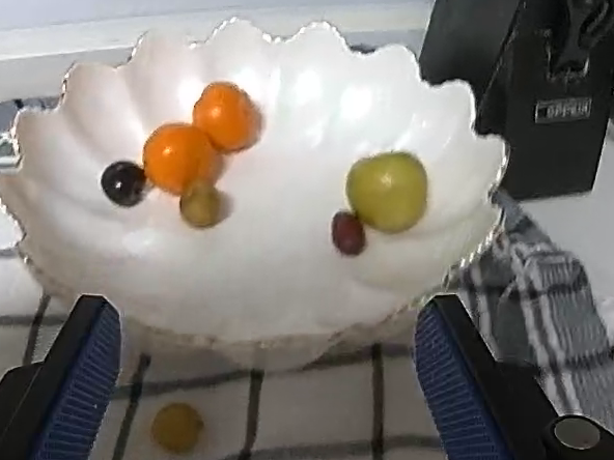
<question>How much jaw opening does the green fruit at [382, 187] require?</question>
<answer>0.046 meters</answer>
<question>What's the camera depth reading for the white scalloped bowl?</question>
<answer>0.341 meters</answer>
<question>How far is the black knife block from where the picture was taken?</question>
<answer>0.361 meters</answer>
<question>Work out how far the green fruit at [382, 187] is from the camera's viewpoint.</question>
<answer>0.356 meters</answer>
